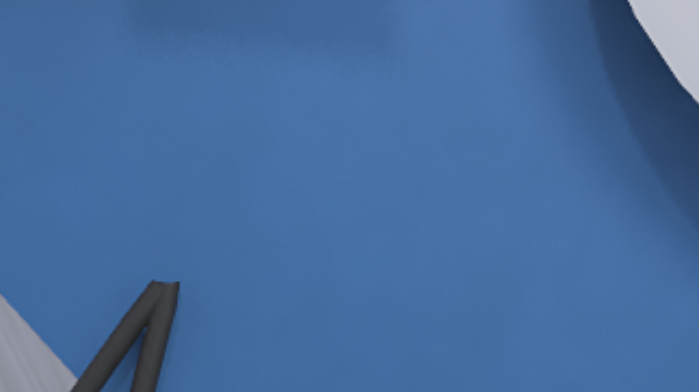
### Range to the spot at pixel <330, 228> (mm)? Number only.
175

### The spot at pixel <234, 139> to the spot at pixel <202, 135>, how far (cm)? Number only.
0.7

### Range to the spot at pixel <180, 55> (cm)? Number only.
18.2

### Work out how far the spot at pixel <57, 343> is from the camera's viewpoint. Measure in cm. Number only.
16.7

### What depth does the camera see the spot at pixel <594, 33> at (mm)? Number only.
190

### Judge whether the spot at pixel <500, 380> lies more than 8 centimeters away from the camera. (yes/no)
yes

